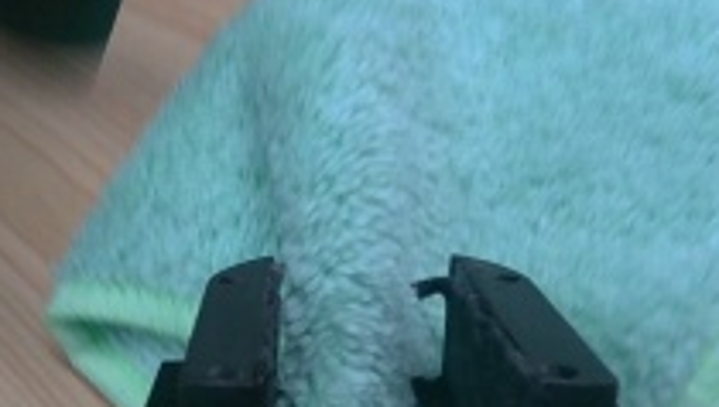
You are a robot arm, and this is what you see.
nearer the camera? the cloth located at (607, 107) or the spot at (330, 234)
Out of the cloth located at (607, 107) and the spot at (330, 234), closest to the camera is the spot at (330, 234).
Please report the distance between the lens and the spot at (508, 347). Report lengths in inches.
The spot at (508, 347) is at a depth of 3.0 in.
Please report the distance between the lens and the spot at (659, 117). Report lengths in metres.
The camera sees the spot at (659, 117) at a depth of 0.142 m.
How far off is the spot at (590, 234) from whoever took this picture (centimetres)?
The spot at (590, 234) is at a depth of 11.0 cm.
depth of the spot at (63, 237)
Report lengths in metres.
From the viewpoint of this photo, the spot at (63, 237) is 0.152 m away.
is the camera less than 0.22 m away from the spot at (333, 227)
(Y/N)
Y
